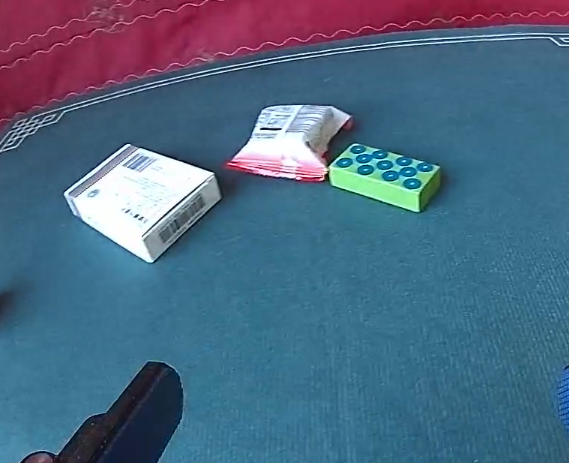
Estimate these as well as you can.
more distant of the spot at pixel (291, 257) / the red-and-white snack packet at (291, 142): the red-and-white snack packet at (291, 142)
more distant of the teal table at (370, 341) / the spot at pixel (64, 131): the spot at pixel (64, 131)
the green studded block at (384, 177) range from camera: 255 mm
the white barcode box at (143, 199) depth (from camera): 275 mm
farther from camera (the spot at pixel (58, 123) vs the spot at pixel (455, 150)): the spot at pixel (58, 123)
sensor-to-spot at pixel (1, 263) distance: 300 mm
estimated 3D distance, the spot at pixel (1, 263) to the green studded block at (384, 177): 280 mm
